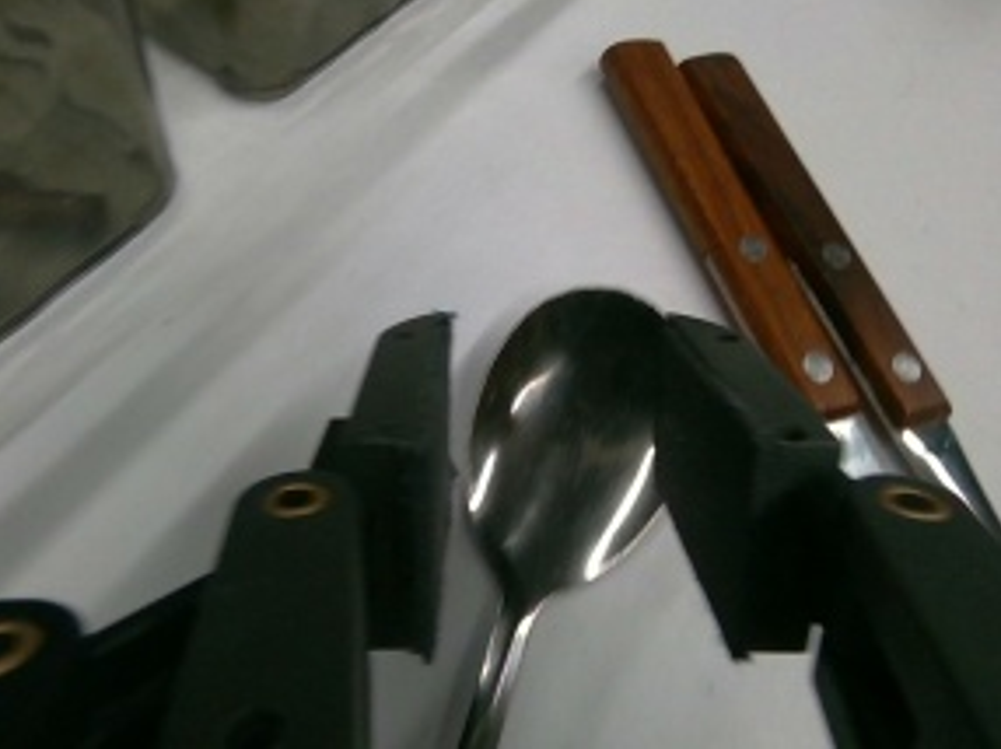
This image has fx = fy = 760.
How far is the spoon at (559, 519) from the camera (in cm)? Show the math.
Real span: about 2.5 cm
Edges: (471, 517), (650, 523)
Span in the image = sqrt((650 - 471)^2 + (523 - 517)^2) = 179 px
Depth = focal length * real span / span in the image = 760 * 2.5 / 179 = 10.6 cm
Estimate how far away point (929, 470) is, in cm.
14.1
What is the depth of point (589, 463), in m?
0.11
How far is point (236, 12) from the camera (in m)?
0.14
